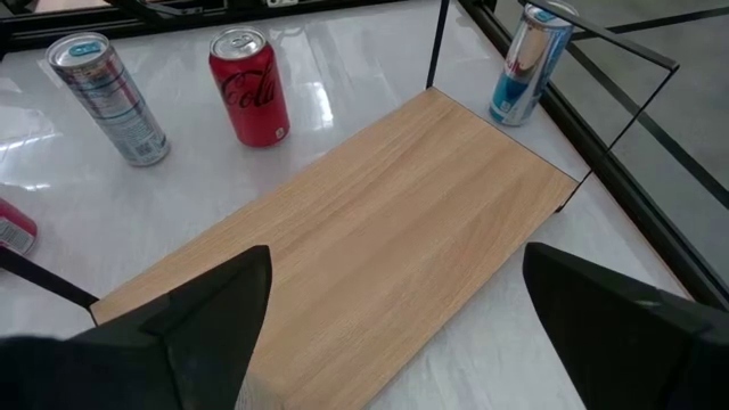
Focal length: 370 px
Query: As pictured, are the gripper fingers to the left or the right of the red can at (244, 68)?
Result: Right.
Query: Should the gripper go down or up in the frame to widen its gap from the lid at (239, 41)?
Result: Down.
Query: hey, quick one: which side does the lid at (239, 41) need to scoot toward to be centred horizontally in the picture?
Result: Right.
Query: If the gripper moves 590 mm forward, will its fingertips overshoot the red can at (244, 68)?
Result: Yes.
